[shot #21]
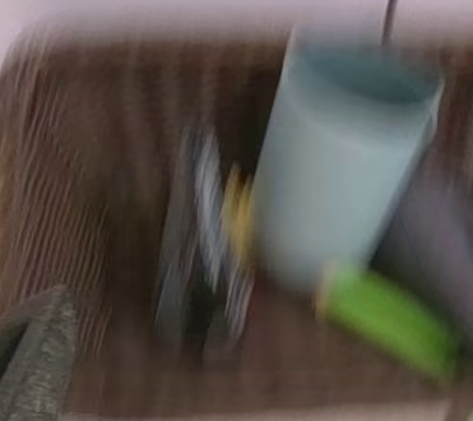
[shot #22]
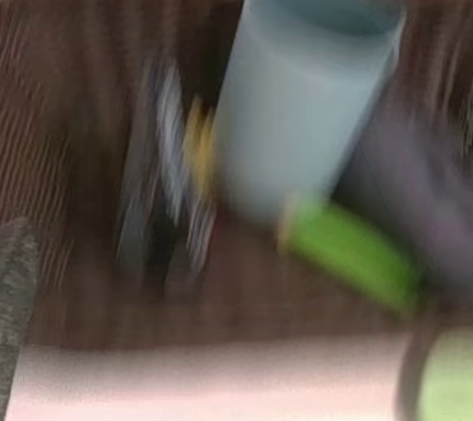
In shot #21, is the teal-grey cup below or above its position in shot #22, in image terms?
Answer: Below
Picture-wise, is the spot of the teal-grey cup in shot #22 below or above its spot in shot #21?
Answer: Above
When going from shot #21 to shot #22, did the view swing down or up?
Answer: Down
